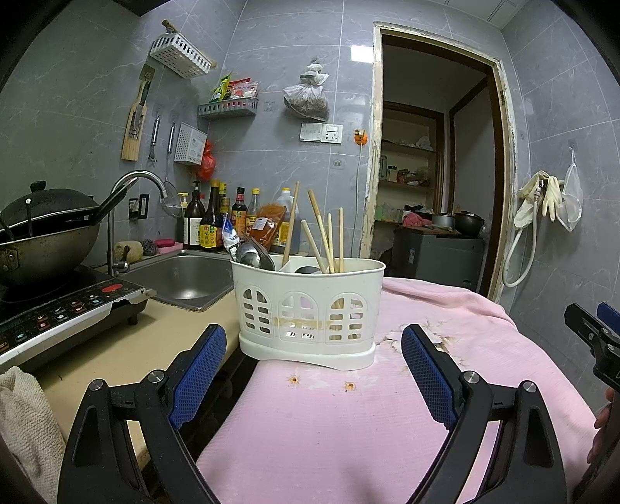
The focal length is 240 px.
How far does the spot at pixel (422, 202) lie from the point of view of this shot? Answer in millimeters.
Looks like 2097 millimeters.
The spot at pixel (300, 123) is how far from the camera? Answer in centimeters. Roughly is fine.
Depth: 88 centimeters.
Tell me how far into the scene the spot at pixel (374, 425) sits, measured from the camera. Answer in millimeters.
Roughly 180 millimeters from the viewpoint.
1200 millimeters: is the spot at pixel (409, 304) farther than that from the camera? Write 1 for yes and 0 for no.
0
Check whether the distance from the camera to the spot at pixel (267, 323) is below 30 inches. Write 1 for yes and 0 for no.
1
